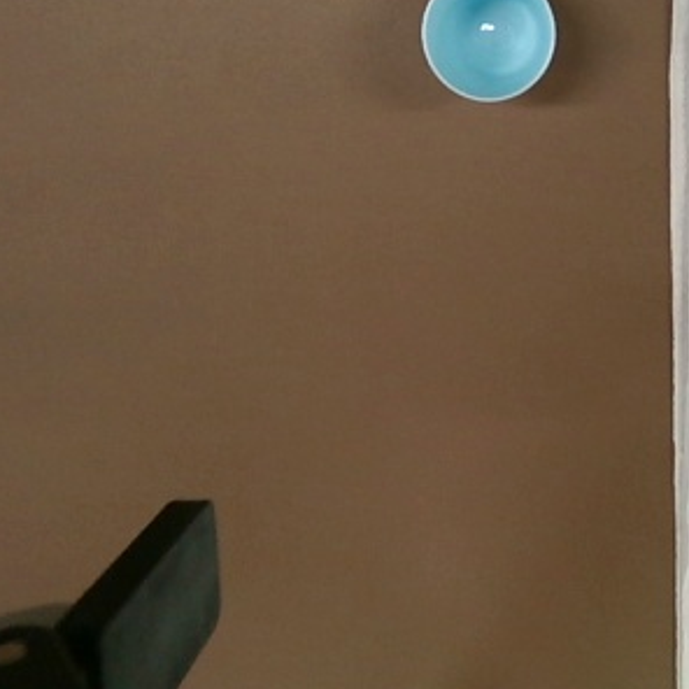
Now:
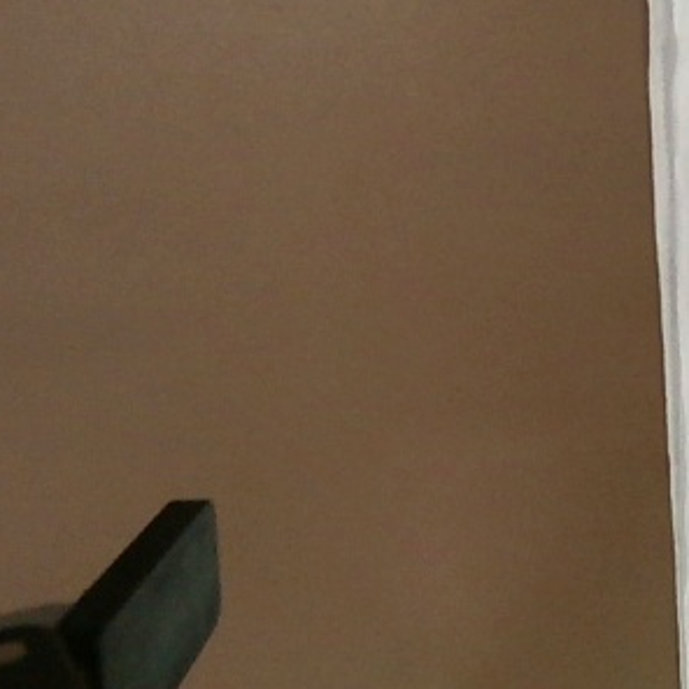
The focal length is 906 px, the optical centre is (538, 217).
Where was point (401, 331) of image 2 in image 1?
[413, 310]
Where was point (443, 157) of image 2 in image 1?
[462, 137]
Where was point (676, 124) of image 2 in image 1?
out of view
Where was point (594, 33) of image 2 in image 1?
[617, 20]
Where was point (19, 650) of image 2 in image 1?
on the gripper
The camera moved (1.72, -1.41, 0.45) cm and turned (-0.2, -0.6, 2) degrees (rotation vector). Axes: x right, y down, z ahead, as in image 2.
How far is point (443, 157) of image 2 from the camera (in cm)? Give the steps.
In image 1: (462, 137)
Lens distortion: small
With the camera's turn undone = (462, 137) rotated by (0.2, 0.6, -2) degrees = (469, 136)
Disparity in x = 469 − 443 = 26 px
Pixels from centre = 469 − 538 = -69 px
Depth = (focal length × move right − pixels from centre × move ahead) ÷ disparity = (906 × 1.72 − (-69) × 0.45) ÷ 26 = (1558.32 − (-31.05)) ÷ 26 = 1589.37 ÷ 26 = 61.1 cm
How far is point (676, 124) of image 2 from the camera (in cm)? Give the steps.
In image 1: out of view, so can't triangulate
Depth ≈ 59.1 cm
